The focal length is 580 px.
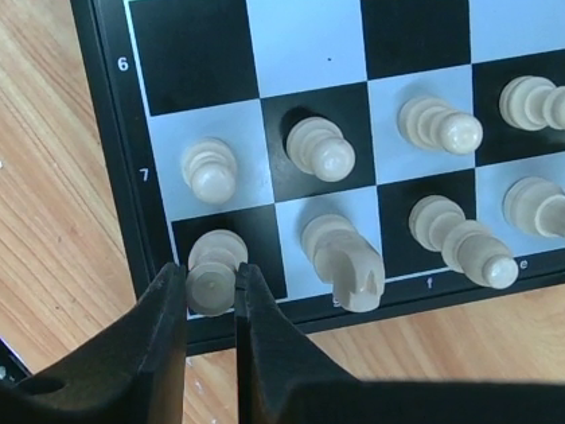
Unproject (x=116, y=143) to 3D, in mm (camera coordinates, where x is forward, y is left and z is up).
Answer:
(161, 47, 20)

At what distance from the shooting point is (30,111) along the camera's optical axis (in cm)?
16.9

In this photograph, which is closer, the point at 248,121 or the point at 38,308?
the point at 248,121

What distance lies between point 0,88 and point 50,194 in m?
0.035

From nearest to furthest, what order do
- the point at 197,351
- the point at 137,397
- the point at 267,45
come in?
the point at 137,397, the point at 267,45, the point at 197,351

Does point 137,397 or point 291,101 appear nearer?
point 137,397

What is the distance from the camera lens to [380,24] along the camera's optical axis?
165 mm

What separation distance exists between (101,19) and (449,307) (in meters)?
0.153

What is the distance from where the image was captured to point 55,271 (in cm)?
18.5

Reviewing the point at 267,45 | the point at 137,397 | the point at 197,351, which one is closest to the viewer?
the point at 137,397

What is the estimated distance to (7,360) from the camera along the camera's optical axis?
192mm

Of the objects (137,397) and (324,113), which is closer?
(137,397)

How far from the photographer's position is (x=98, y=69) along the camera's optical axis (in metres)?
0.155

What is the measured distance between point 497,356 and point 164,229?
138mm

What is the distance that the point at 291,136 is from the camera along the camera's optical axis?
0.164 m

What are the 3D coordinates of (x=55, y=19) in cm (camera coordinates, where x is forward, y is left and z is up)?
(16.3, 6.6, 5.6)

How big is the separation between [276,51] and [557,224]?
0.304 ft

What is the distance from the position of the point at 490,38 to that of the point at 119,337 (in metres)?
0.137

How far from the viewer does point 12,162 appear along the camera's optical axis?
172 mm

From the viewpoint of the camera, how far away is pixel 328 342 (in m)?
0.210

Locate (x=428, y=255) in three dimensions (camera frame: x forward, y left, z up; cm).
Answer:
(18.8, -4.6, -1.4)

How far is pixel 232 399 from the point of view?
8.27 inches

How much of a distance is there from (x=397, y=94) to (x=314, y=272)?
59 mm
